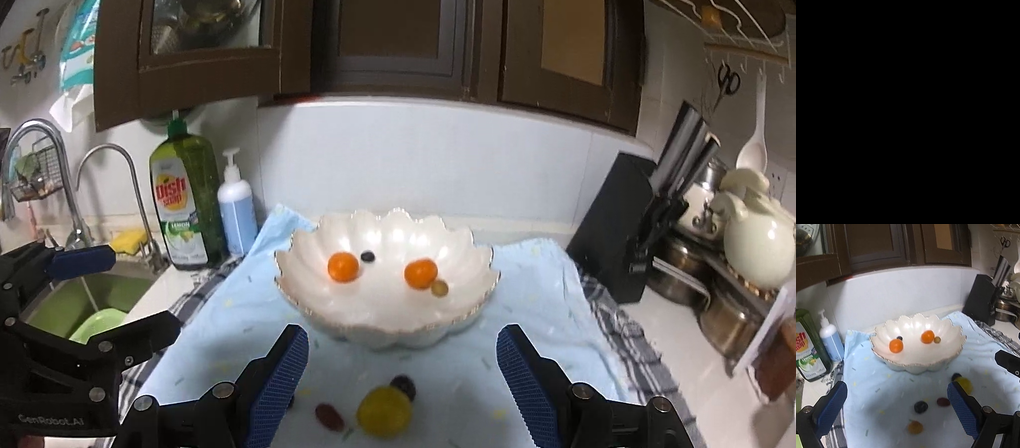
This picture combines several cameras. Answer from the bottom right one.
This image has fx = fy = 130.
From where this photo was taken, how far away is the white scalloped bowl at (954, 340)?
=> Approximately 39.7cm
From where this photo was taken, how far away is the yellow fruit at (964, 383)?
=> Approximately 25.0cm
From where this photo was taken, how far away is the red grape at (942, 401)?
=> Approximately 25.0cm
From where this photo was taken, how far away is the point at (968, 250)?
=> Approximately 60.9cm
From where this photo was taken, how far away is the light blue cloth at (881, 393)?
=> Approximately 28.6cm
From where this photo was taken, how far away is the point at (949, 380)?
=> Approximately 30.9cm
